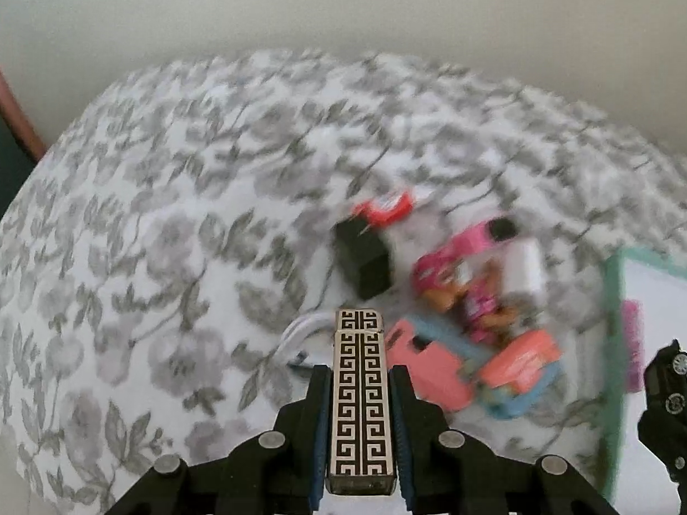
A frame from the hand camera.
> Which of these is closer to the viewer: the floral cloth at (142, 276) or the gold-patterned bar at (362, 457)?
gold-patterned bar
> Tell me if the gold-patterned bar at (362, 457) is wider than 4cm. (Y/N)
N
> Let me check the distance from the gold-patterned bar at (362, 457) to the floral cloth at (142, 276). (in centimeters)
29
